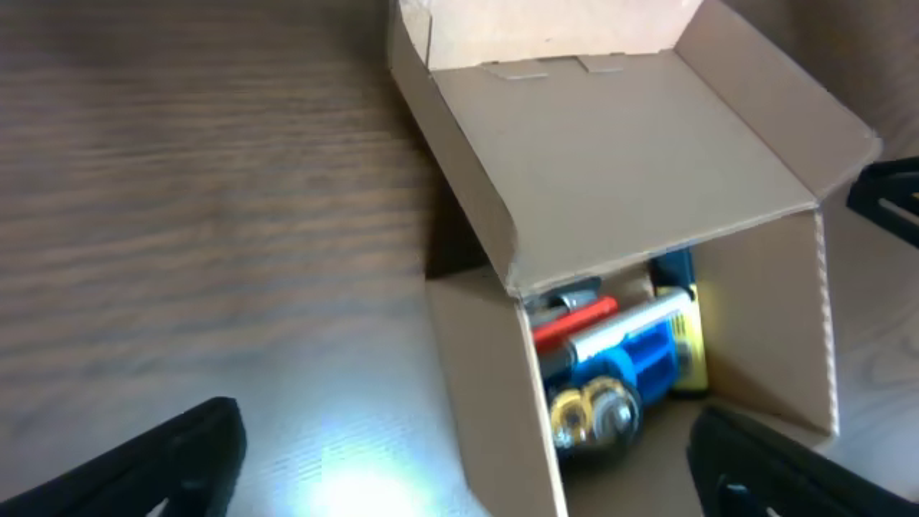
Going 0.039 m along the direction the fingers point: short of the container at (488,358) still?
yes
Please report the left/right offset of the container at (488,358) from the gripper. Reply in plain English.
Centering the tool tip on the container at (488,358) calls for a sideways translation of 0.012 m to the right.
